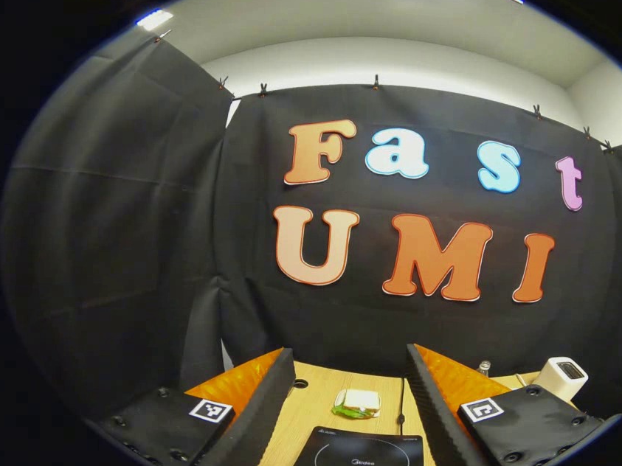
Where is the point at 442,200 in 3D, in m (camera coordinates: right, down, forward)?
(0.452, -0.134, 0.723)

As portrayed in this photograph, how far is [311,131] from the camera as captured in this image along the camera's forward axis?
883 mm

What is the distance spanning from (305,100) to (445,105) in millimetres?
597

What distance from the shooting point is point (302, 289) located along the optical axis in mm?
898

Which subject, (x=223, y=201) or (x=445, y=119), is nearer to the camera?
(x=445, y=119)

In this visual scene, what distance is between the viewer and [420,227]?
741 mm

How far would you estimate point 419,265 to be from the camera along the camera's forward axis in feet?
2.42

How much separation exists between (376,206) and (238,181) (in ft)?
1.92

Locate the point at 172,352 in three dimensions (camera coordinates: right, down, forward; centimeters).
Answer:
(-53.7, 47.7, 65.6)

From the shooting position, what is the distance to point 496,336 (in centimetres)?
61.5

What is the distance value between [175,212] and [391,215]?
77.3cm

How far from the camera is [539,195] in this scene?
57.4cm

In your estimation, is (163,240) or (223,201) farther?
(223,201)

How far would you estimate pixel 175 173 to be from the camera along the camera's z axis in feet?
2.39

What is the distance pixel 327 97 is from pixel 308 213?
0.59 metres

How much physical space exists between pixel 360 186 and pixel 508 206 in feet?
1.86

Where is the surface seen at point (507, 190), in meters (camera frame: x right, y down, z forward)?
(0.709, -0.194, 0.633)

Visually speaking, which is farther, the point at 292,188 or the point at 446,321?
the point at 292,188

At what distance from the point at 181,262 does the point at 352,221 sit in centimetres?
65.8

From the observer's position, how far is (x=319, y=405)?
0.54 m

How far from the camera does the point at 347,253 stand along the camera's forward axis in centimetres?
84.0
